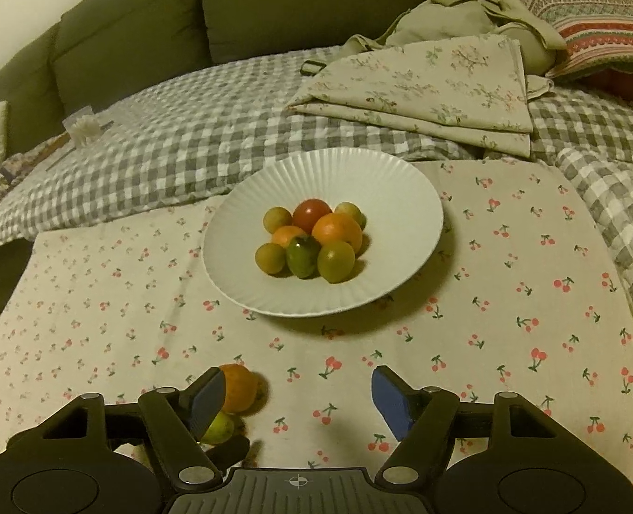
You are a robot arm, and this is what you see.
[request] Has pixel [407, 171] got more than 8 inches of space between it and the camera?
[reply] yes
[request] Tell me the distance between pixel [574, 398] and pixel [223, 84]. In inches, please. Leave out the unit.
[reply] 28.7
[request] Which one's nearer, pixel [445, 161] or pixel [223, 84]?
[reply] pixel [445, 161]
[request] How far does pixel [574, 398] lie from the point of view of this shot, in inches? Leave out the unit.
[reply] 6.9
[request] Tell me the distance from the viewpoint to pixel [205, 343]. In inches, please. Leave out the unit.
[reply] 11.1
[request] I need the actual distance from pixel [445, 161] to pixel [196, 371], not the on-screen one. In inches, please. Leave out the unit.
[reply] 12.4
